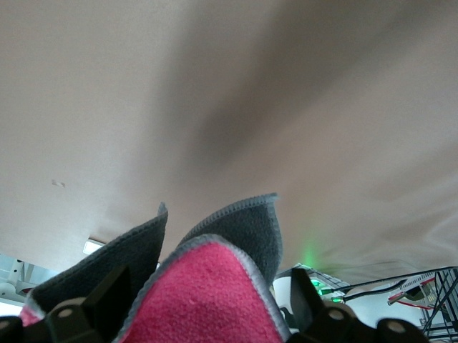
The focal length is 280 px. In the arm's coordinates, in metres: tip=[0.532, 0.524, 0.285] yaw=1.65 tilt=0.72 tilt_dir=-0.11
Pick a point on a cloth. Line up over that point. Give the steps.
Cloth: at (207, 300)
Spot straight below the gripper: (212, 273)
Error right in the picture ≈ 0.001 m
Error up in the picture ≈ 0.004 m
Picture right, in the arm's axes = (cos(yaw), sin(yaw)) = (cos(1.65), sin(1.65)) = (-0.079, 0.997)
Picture up, in the arm's axes = (-sin(yaw), cos(yaw)) = (-0.997, -0.079)
Move = error right · picture right + error up · picture up = 0.001 · (-0.079, 0.997) + 0.004 · (-0.997, -0.079) = (-0.004, 0.001) m
Target = tip + move = (0.532, 0.524) + (-0.004, 0.001) = (0.528, 0.525) m
Distance to move = √((-0.004)² + 0.001²) = 0.004 m
Lined up to begin with (within 0.02 m)? 0.004 < 0.02, so yes
